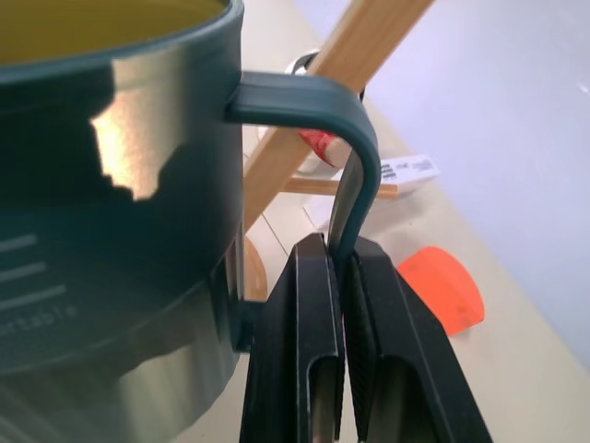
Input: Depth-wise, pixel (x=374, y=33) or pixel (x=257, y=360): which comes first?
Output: pixel (x=257, y=360)
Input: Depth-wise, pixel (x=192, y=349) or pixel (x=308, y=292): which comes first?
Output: pixel (x=308, y=292)
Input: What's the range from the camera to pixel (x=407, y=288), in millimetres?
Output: 71
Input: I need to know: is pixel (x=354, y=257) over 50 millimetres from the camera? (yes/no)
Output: Yes
